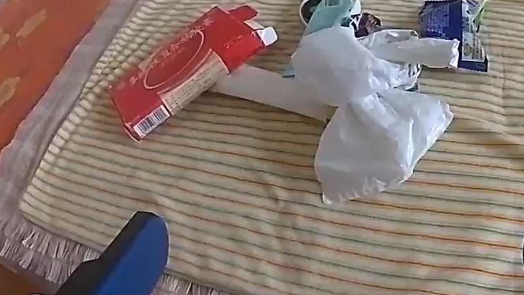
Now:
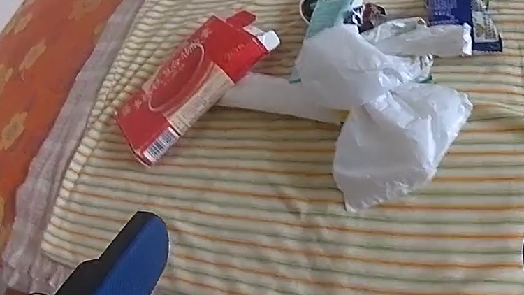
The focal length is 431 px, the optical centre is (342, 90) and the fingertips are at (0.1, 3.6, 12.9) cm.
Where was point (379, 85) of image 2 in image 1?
[368, 86]
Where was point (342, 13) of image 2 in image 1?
[340, 18]
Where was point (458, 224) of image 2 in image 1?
[428, 225]
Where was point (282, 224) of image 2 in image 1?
[260, 209]
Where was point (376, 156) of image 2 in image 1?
[357, 152]
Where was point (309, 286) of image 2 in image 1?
[279, 269]
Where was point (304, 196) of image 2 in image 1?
[284, 184]
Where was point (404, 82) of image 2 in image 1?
[391, 87]
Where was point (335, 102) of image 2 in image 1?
[325, 97]
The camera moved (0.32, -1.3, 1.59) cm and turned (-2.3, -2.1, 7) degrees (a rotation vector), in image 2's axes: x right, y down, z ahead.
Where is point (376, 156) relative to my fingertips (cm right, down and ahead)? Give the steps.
Match in image 1: (357, 152)
Lens distortion: small
Corrected for the turn = (357, 152) rotated by (2.3, 2.1, -7) degrees = (379, 131)
Shift in y = 131 − 156 = -25 px
Pixels from centre = 131 − 90 = 41 px
Depth = (focal length × move down − pixels from centre × move ahead) / shift = (431 × (-1.3) − 41 × 1.59) / (-25) = (-560.3 − 65.19) / (-25) = -625.49 / (-25) = 25.0 cm
Right of the camera = (x − centre x) × depth / focal length = (376 − 342) × 25.0 / 431 = 2.0 cm
Down from the camera = (y − centre y) × depth / focal length = (156 − 90) × 25.0 / 431 = 3.8 cm
From the fingertips = (right, down, depth) − fingertips = (2.0, 3.8, 25.0) − (0.1, 3.6, 12.9) = (1.9, 0.2, 12.1) cm
If I closed now, would that point be between the fingertips? no
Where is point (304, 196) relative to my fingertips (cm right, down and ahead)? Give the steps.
Match in image 1: (284, 184)
Lens distortion: small
Corrected for the turn = (284, 184) rotated by (2.3, 2.1, -7) degrees = (311, 171)
Shift in y = 171 − 196 = -25 px
Pixels from centre = 171 − 90 = 81 px
Depth = (focal length × move down − pixels from centre × move ahead) / shift = (431 × (-1.3) − 81 × 1.59) / (-25) = (-560.3 − 128.79) / (-25) = -689.09 / (-25) = 27.6 cm
Right of the camera ≈ -2.5 cm
Down from the camera ≈ 7.0 cm
From the fingertips = (right, down, depth) − fingertips = (-2.5, 7.0, 27.6) − (0.1, 3.6, 12.9) = (-2.6, 3.4, 14.7) cm
If I closed now, would that point be between the fingertips? no
